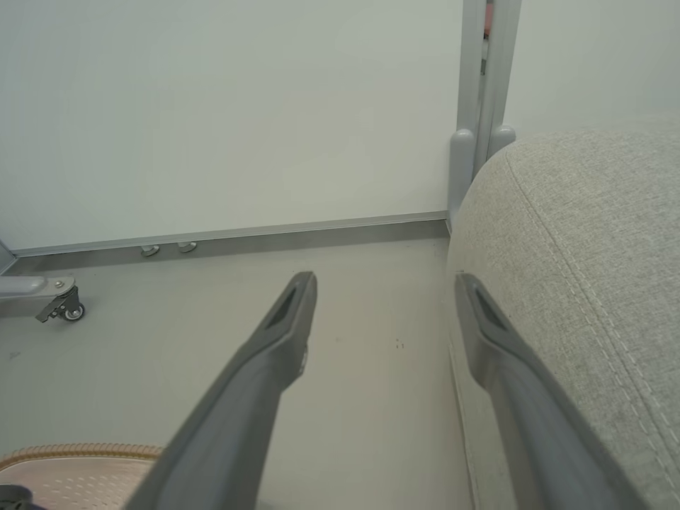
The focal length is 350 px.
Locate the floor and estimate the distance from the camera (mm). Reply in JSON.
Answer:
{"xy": [62, 369], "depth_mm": 596}

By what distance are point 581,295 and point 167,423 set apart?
52.8cm

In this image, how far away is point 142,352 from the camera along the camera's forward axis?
59.3cm

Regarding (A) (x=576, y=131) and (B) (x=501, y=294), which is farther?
(A) (x=576, y=131)

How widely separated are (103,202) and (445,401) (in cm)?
67.6

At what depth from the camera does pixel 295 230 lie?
27.25 inches

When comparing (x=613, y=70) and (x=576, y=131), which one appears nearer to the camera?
(x=576, y=131)

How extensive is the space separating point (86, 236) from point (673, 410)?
2.873ft

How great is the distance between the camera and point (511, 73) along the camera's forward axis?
0.48 m

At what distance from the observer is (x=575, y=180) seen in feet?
0.70

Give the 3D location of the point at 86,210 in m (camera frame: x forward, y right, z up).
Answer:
(0.682, -0.472, 0.083)

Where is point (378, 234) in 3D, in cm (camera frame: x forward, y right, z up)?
(72.0, 8.3, 4.3)

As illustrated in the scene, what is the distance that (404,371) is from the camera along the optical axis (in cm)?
48.4

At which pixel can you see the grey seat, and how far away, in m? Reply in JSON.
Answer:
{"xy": [664, 283], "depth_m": 0.141}

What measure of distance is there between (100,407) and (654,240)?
671 mm

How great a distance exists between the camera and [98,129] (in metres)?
0.57

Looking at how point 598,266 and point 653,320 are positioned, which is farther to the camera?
point 598,266

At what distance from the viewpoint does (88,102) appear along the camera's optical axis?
1.794ft

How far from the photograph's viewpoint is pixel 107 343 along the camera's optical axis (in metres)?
0.62
